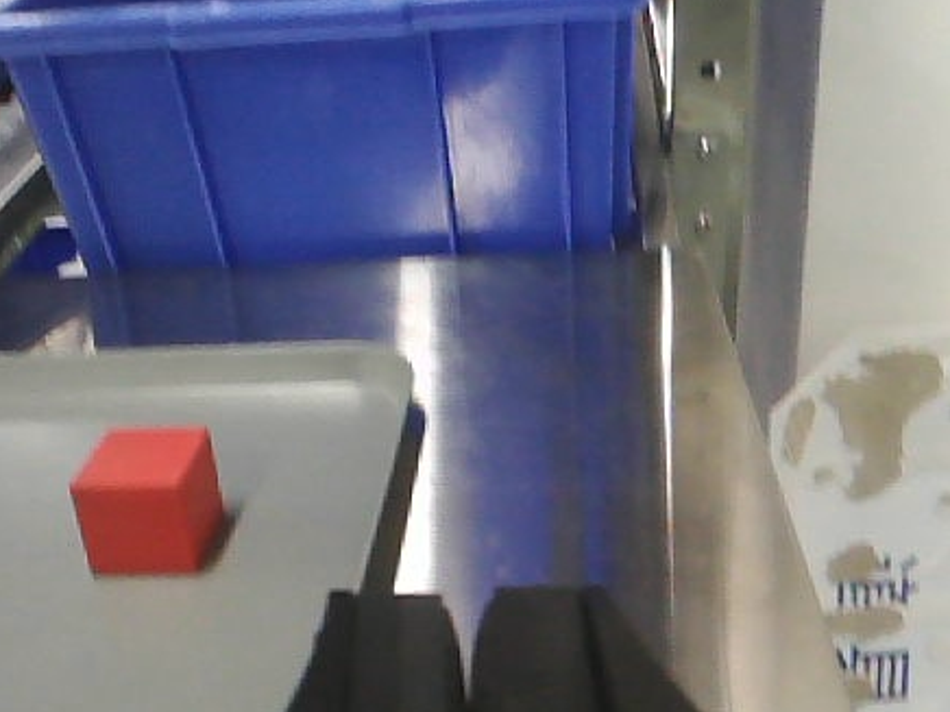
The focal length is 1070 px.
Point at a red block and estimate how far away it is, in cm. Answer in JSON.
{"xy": [151, 501], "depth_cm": 33.9}
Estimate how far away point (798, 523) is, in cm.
89.0
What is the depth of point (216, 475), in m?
0.373
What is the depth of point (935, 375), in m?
0.839
